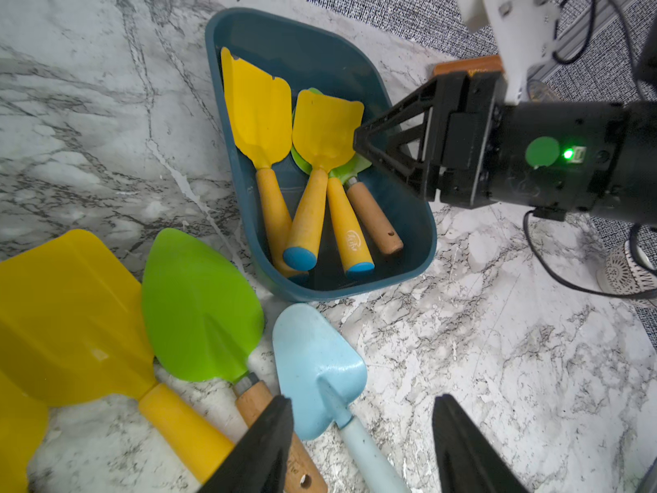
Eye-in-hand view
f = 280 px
A puck slides from the yellow shovel at (50, 310) horizontally toward the right border of the image. Will it go over the image's central vertical line? Return JSON.
=> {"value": "yes"}
Suppose the wooden handle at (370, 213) stays put and the yellow shovel at (50, 310) is blown away from it. Would the yellow shovel at (50, 310) drift to the right in the photo? Return JSON.
=> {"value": "no"}
